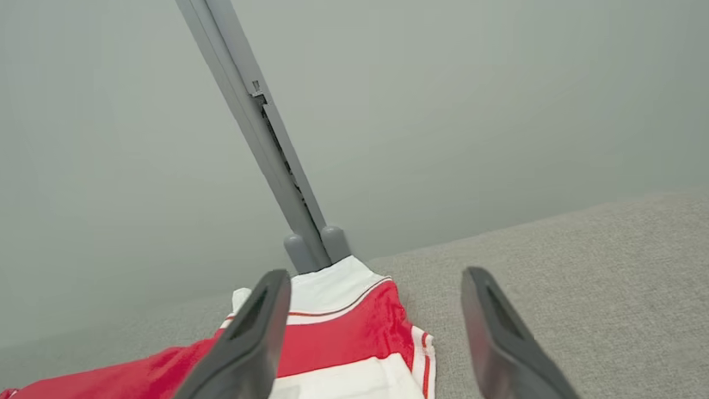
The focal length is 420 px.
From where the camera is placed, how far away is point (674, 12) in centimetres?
55.1

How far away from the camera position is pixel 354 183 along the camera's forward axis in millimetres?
699

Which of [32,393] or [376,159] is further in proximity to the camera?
[376,159]

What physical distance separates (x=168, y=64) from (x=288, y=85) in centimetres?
17.2

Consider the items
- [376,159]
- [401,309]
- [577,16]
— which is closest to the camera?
[401,309]

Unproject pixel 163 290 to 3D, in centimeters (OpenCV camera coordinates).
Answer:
(-37.7, 18.0, 83.2)

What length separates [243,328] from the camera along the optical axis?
0.085 meters

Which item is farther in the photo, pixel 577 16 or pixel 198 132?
pixel 198 132

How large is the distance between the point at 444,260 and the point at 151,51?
515 millimetres

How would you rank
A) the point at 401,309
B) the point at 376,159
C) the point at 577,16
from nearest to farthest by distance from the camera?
1. the point at 401,309
2. the point at 577,16
3. the point at 376,159

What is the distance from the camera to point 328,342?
301 millimetres

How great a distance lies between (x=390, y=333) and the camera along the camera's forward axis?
28.4 centimetres

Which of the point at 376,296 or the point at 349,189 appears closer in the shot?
the point at 376,296

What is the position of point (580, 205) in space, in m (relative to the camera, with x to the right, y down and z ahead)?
(0.373, 0.009, 0.689)

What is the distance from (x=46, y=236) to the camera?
2.578ft

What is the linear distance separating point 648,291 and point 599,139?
0.437 metres

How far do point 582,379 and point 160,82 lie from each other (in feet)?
2.118

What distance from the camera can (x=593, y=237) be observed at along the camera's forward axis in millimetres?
332

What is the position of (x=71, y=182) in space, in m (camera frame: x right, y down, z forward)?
(-0.476, -0.027, 0.730)

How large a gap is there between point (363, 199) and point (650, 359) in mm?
518

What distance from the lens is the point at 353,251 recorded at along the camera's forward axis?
75.8 centimetres

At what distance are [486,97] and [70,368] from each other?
1.972ft

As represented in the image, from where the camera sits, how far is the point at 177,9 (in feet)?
1.963
